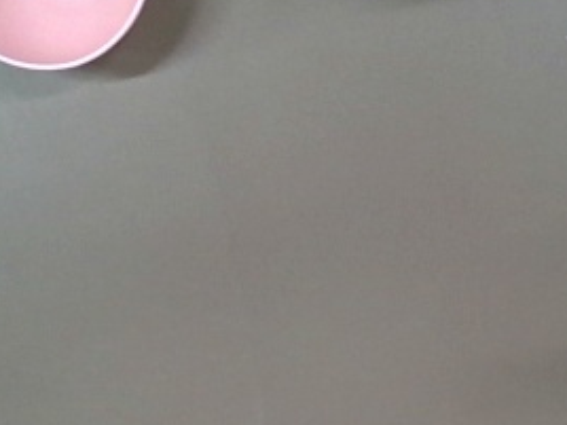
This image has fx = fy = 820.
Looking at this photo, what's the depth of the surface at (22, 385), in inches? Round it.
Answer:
~23 in.
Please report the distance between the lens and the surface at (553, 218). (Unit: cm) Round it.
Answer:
~54 cm.
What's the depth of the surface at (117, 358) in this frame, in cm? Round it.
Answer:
~58 cm.
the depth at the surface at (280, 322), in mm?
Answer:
~570 mm.
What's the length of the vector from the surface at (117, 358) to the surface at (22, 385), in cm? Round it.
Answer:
~8 cm.
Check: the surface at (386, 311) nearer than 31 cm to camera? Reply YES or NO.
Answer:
NO.
